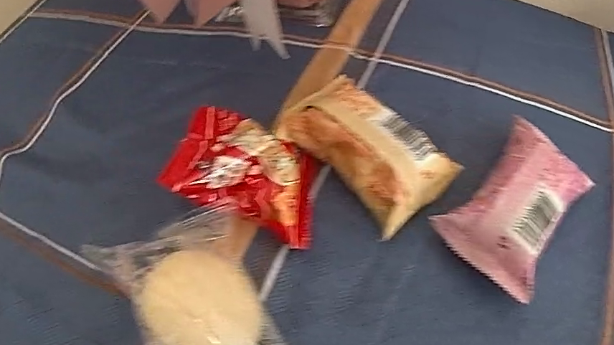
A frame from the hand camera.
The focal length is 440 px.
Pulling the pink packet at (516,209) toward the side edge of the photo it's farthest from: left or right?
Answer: left
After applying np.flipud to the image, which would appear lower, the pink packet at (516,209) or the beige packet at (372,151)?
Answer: the beige packet
